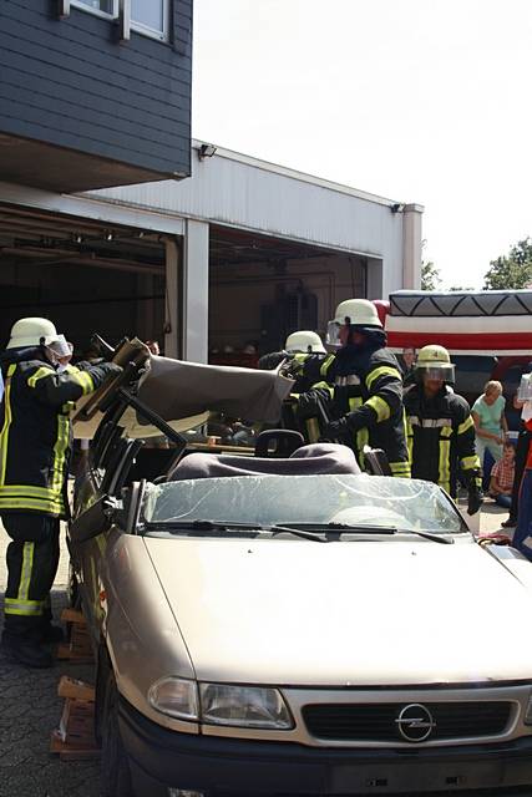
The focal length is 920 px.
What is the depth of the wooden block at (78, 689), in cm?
402.3
